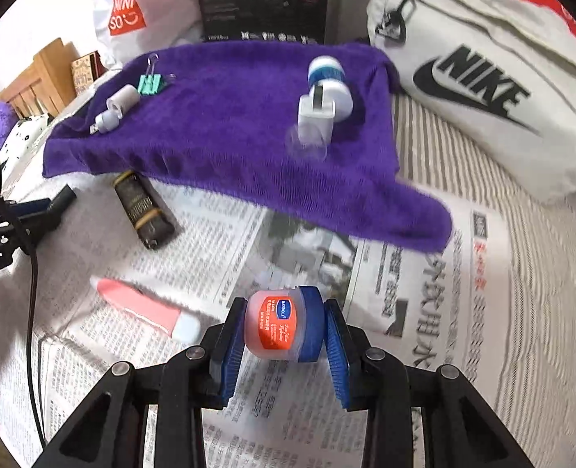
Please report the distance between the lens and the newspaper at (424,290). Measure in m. It's roughly 0.131 metres from the lens.
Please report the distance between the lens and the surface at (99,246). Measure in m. It's roughly 0.147 metres from the lens.
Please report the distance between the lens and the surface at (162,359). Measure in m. It's roughly 0.111 metres from the lens.
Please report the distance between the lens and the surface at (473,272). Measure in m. It's roughly 0.131 metres from the lens.
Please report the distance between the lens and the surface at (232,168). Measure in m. It's roughly 0.142 metres from the lens.
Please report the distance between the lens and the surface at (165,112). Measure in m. It's roughly 0.218 metres from the lens.
